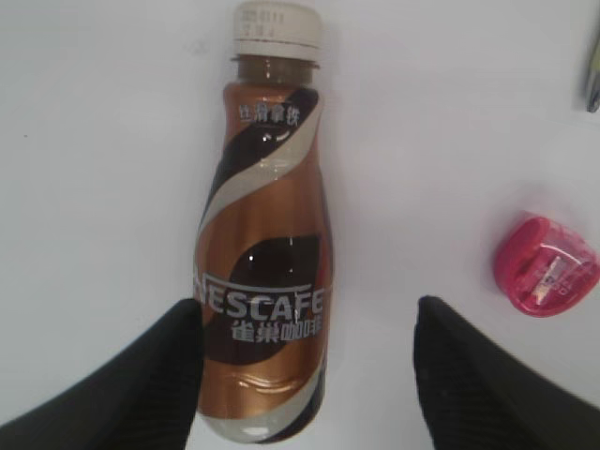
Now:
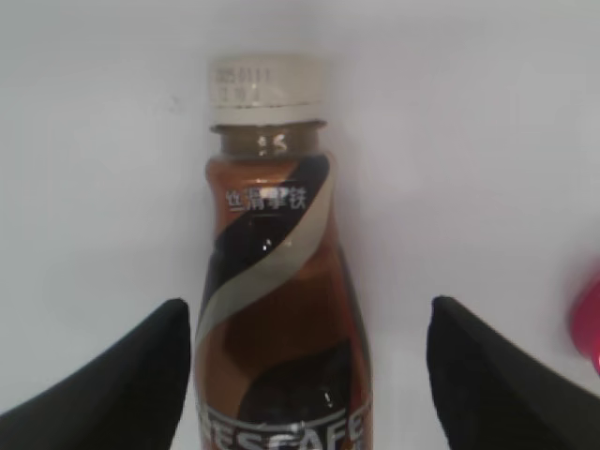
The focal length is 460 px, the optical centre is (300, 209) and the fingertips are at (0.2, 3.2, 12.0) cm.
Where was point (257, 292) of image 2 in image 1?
[253, 186]
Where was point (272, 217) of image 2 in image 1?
[272, 128]
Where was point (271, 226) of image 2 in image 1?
[270, 135]
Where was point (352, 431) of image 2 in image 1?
[314, 305]
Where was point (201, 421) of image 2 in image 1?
[197, 291]
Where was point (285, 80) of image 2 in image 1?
[294, 24]
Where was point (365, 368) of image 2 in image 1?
[329, 262]
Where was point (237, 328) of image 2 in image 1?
[235, 213]
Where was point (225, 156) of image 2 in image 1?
[241, 79]
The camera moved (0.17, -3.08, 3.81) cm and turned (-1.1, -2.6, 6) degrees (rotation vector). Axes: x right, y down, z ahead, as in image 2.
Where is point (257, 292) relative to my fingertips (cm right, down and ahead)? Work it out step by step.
Match in image 1: (253, 186)
Lens distortion: small
Corrected for the turn = (253, 186) rotated by (1.1, 2.6, -6) degrees = (271, 181)
Shift in y = 181 - 292 = -111 px
Pixels from centre = 181 - 209 = -28 px
Depth = (focal length × move down - pixels from centre × move ahead) / shift = (460 × (-3.08) - (-28) × 3.81) / (-111) = (-1416.8 - (-106.68)) / (-111) = -1310.12 / (-111) = 11.8 cm
Right of the camera = (x - centre x) × depth / focal length = (257 - 300) × 11.8 / 460 = -1.1 cm
Down from the camera = (y - centre y) × depth / focal length = (292 - 209) × 11.8 / 460 = 2.1 cm
From the fingertips = (right, down, depth) - fingertips = (-1.1, 2.1, 11.8) - (0.2, 3.2, 12.0) = (-1.3, -1.1, -0.2) cm
Between the fingers? maybe
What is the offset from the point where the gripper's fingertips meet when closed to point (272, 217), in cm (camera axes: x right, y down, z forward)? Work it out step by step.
Match in image 1: (272, 128)
Lens distortion: small
Corrected for the turn = (272, 128) rotated by (1.1, 2.6, -6) degrees = (284, 121)
Shift in y = 121 - 217 = -96 px
Pixels from centre = 121 - 209 = -88 px
Depth = (focal length × move down - pixels from centre × move ahead) / shift = (460 × (-3.08) - (-88) × 3.81) / (-96) = (-1416.8 - (-335.28)) / (-96) = -1081.52 / (-96) = 11.3 cm
Right of the camera = (x - centre x) × depth / focal length = (272 - 300) × 11.3 / 460 = -0.7 cm
Down from the camera = (y - centre y) × depth / focal length = (217 - 209) × 11.3 / 460 = 0.2 cm
From the fingertips = (right, down, depth) - fingertips = (-0.7, 0.2, 11.3) - (0.2, 3.2, 12.0) = (-0.9, -3.0, -0.7) cm
Between the fingers? no
